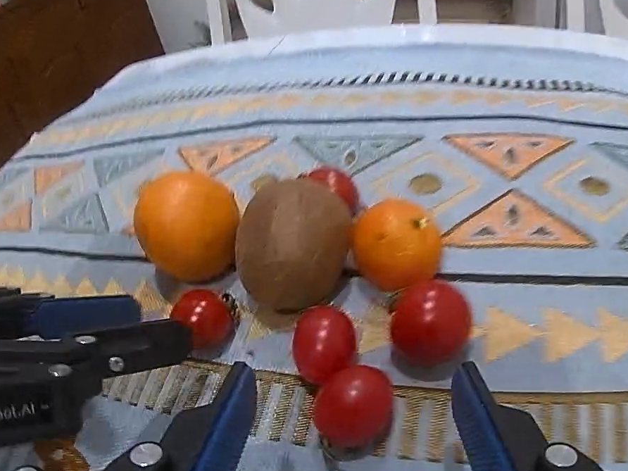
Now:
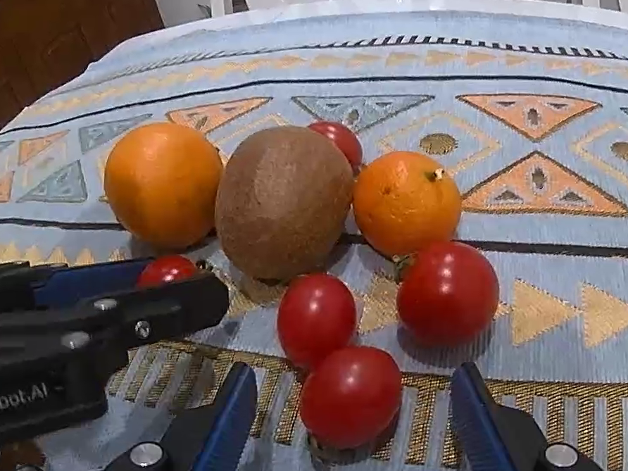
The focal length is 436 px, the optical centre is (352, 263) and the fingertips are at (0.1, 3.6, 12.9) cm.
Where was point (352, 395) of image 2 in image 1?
[355, 405]
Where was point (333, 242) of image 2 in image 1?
[336, 278]
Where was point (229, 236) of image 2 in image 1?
[249, 275]
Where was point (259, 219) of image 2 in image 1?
[275, 262]
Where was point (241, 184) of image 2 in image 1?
[258, 232]
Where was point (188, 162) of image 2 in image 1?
[209, 209]
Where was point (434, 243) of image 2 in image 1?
[419, 281]
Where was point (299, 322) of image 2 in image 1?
[310, 345]
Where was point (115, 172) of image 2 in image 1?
[144, 215]
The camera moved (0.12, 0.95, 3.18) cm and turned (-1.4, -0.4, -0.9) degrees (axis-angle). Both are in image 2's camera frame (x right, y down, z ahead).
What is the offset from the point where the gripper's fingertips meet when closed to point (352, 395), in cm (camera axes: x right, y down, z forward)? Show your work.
Same point in image 1: (355, 405)
Lens distortion: small
Corrected for the turn = (355, 405) rotated by (1.4, 0.4, 0.9) degrees = (356, 393)
Parallax in x = 356 - 352 = 4 px, too small to triangulate
Depth by eye ≈ 11.2 cm
Right of the camera = (x - centre x) · depth / focal length = (352 - 352) · 11.2 / 436 = 0.0 cm
Down from the camera = (y - centre y) · depth / focal length = (395 - 263) · 11.2 / 436 = 3.4 cm
From the fingertips = (right, down, depth) - fingertips = (0.0, 3.4, 11.2) - (0.1, 3.6, 12.9) = (-0.1, -0.2, -1.7) cm
Between the fingers? yes
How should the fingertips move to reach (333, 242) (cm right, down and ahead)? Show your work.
Same point in image 1: (336, 278)
Lens distortion: small
Corrected for the turn = (336, 278) rotated by (1.4, 0.4, 0.9) degrees = (339, 267)
Parallax in y = 267 - 242 = 25 px
Pixels from centre = 267 - 263 = 4 px
Depth = (focal length · move down - pixels from centre · move ahead) / parallax = (436 · 0.95 - 4 · 3.18) / 25 = (414.2 - 12.72) / 25 = 401.48 / 25 = 16.1 cm
Right of the camera = (x - centre x) · depth / focal length = (333 - 352) · 16.1 / 436 = -0.7 cm
Down from the camera = (y - centre y) · depth / focal length = (242 - 263) · 16.1 / 436 = -0.8 cm
From the fingertips = (right, down, depth) - fingertips = (-0.7, -0.8, 16.1) - (0.1, 3.6, 12.9) = (-0.8, -4.4, 3.2) cm
Between the fingers? no
